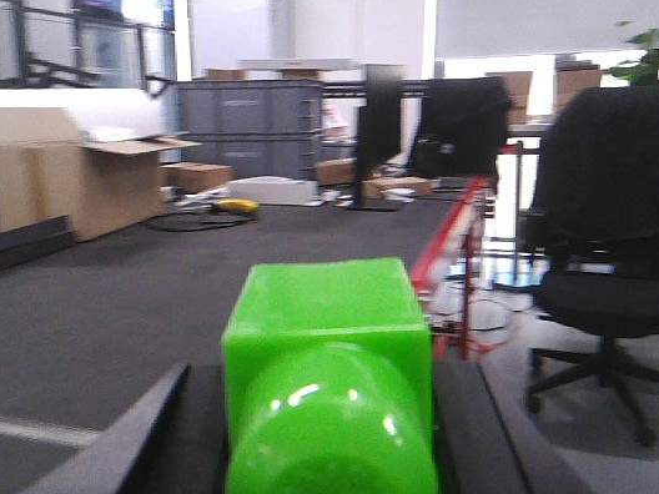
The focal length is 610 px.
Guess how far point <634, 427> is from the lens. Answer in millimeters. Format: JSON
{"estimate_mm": 2159}
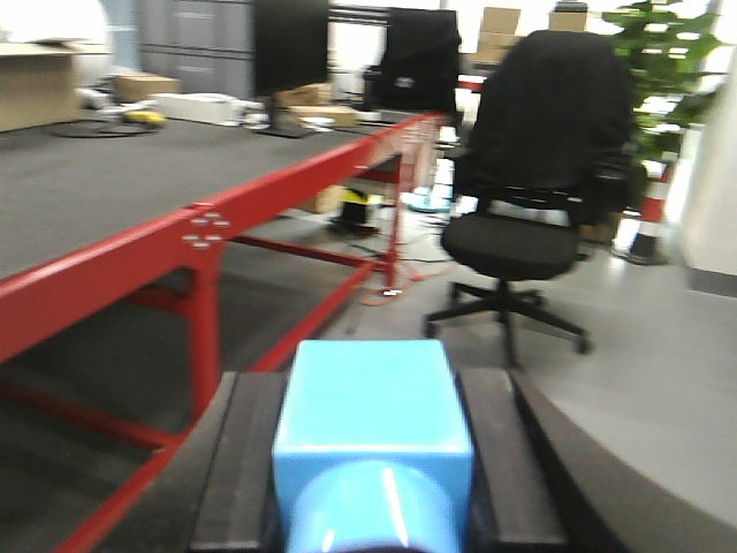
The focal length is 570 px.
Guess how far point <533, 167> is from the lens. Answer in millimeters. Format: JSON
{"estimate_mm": 2144}
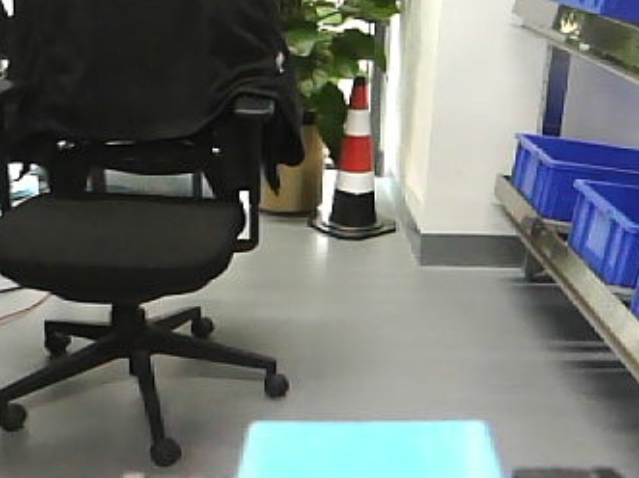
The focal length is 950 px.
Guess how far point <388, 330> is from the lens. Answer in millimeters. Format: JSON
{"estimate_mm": 2517}
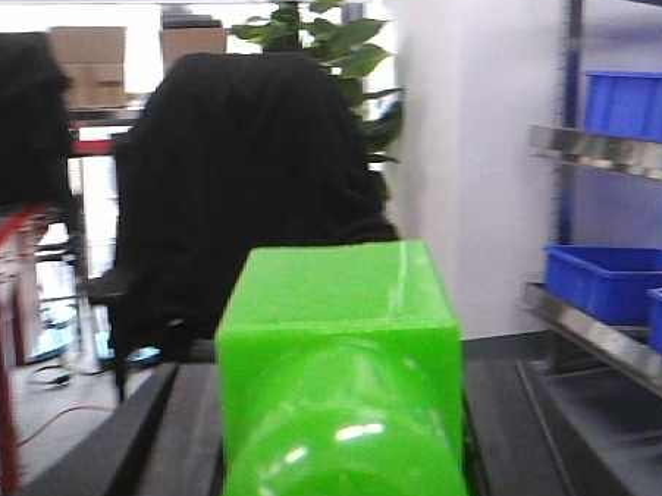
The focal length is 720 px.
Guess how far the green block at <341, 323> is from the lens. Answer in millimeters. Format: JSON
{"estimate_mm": 90}
